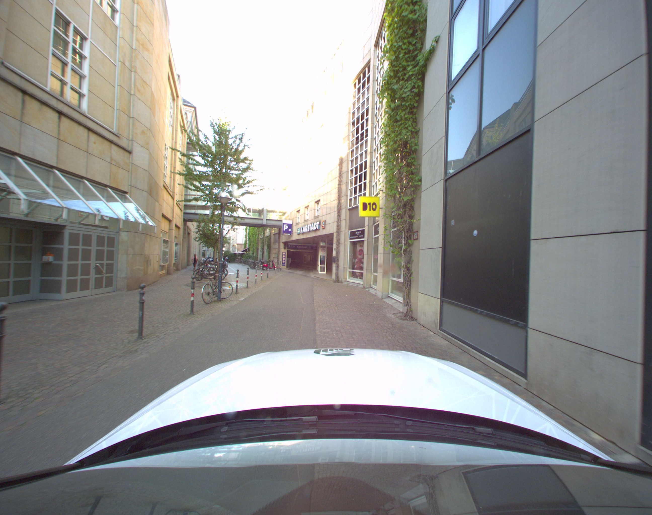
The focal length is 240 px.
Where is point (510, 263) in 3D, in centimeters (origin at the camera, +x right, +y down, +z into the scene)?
(233, 10, 316)

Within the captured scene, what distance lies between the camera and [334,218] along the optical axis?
16.5m

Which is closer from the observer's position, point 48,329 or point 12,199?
point 48,329

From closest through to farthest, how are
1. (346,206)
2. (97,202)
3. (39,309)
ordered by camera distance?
(39,309) < (97,202) < (346,206)

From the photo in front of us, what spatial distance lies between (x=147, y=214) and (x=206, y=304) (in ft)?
19.6

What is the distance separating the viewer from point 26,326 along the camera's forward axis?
511cm

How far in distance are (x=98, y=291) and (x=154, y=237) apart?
437 cm

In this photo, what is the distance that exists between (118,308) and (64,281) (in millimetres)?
2498

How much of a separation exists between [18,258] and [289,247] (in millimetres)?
22721

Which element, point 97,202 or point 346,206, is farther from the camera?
point 346,206

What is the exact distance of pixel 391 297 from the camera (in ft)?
29.6

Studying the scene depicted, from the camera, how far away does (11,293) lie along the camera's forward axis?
738 cm

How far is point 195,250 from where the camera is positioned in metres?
43.0

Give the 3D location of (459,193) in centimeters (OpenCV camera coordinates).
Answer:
(228, -109, 432)

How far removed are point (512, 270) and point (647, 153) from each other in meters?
1.53

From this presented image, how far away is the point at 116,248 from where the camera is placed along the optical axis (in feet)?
31.4

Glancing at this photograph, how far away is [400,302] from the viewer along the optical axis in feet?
26.6

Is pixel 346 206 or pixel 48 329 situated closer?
pixel 48 329

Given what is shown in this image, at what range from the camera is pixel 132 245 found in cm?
991

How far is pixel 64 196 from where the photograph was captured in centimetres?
655

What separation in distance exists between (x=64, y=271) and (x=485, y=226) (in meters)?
11.4

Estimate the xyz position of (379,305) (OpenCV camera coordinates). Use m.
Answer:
(1.59, 1.59, 7.92)

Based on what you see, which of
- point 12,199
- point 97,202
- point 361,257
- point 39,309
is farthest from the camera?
point 361,257
